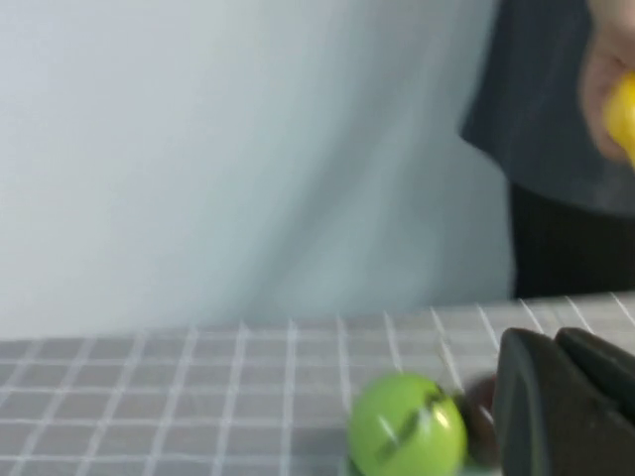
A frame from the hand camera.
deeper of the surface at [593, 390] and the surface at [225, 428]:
surface at [225, 428]
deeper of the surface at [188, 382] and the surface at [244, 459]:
surface at [188, 382]
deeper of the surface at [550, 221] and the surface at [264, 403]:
surface at [550, 221]
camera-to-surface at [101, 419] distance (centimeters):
51
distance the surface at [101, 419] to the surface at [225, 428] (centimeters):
11
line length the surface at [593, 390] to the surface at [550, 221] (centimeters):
69
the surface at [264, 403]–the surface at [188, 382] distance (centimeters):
8
